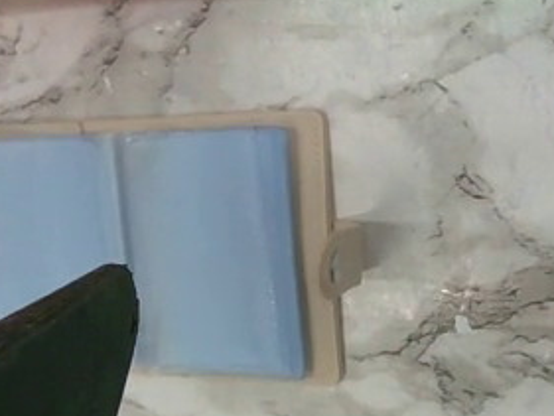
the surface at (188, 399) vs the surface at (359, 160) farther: The surface at (188, 399).
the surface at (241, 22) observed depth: 288 mm.
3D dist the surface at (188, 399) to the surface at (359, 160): 124 mm.
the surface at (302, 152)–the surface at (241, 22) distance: 53 mm.
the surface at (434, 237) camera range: 272 mm.
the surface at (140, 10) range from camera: 304 mm.
